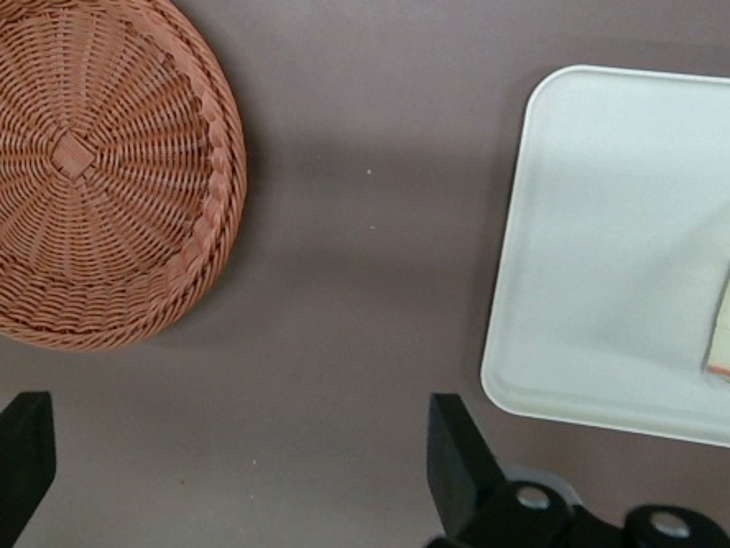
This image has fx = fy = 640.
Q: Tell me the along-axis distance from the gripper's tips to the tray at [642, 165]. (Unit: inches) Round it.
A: approximately 11 in
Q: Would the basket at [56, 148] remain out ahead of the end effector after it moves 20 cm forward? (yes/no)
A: yes
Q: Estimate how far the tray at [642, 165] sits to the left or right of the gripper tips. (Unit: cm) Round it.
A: 26 cm to the right
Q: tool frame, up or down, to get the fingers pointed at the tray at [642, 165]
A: up
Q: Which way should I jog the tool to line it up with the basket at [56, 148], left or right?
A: left
